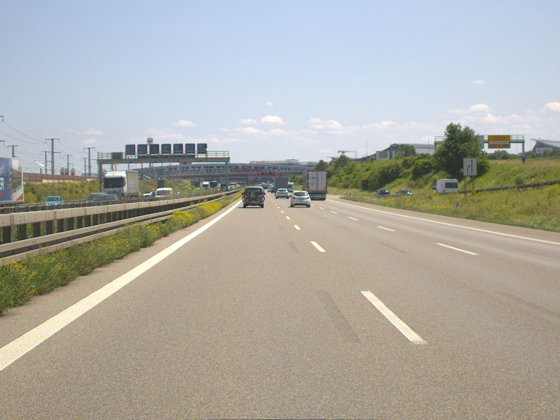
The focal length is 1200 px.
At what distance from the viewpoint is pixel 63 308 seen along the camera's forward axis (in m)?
15.2

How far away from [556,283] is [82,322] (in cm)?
936

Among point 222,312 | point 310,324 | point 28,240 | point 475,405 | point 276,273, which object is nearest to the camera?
point 475,405

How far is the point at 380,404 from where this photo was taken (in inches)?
336

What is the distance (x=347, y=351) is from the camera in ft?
37.6

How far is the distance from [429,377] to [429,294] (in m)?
8.02

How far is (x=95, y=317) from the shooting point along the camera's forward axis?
14.2 meters

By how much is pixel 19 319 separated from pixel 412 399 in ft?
21.2

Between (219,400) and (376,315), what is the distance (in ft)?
20.0

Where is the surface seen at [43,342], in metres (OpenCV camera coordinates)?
(-2.34, 1.31, 11.86)

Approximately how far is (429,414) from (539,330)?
5.31 meters

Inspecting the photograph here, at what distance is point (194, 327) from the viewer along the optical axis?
1345 centimetres

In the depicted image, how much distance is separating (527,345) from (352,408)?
13.0 feet

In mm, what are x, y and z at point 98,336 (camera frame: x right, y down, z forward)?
(-1872, 1294, 12374)

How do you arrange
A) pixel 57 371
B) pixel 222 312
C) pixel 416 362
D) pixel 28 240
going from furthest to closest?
pixel 28 240 → pixel 222 312 → pixel 416 362 → pixel 57 371

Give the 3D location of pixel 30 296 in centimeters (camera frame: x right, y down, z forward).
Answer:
(-325, 112, 1561)

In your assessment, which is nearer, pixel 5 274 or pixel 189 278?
pixel 5 274

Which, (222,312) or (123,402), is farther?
(222,312)

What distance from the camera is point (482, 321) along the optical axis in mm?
14130

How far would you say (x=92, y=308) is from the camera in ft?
49.7

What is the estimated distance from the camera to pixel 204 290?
18.1 meters

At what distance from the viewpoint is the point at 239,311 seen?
15.0m

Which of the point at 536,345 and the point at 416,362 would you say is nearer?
the point at 416,362
